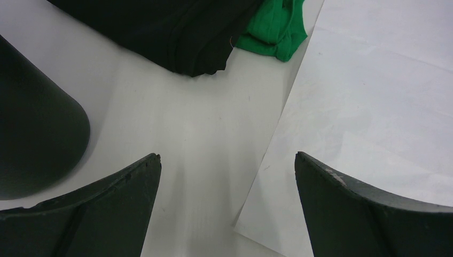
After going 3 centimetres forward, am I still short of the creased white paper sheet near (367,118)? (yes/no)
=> Yes
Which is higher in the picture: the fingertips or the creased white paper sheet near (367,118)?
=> In the picture, the creased white paper sheet near (367,118) appears higher than the fingertips.
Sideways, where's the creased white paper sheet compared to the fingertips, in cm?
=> Best guess: 13.7 centimetres to the right.
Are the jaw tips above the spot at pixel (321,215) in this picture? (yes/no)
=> Yes.
